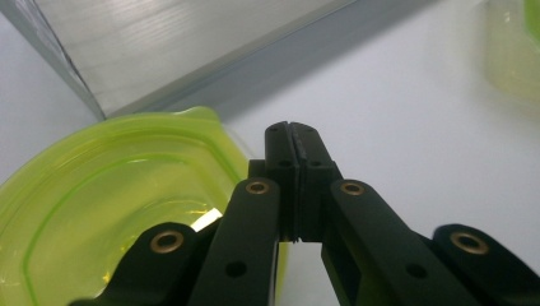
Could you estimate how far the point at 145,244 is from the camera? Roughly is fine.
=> Roughly 6 cm
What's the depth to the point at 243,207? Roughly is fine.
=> Roughly 7 cm
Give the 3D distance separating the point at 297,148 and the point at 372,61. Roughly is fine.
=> Roughly 17 cm
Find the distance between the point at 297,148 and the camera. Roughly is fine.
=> Roughly 10 cm
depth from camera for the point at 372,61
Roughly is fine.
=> Roughly 23 cm
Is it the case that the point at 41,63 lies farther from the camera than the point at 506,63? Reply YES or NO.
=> NO
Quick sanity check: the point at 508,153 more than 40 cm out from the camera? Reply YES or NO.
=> NO
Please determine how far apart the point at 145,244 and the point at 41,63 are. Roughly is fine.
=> Roughly 22 cm
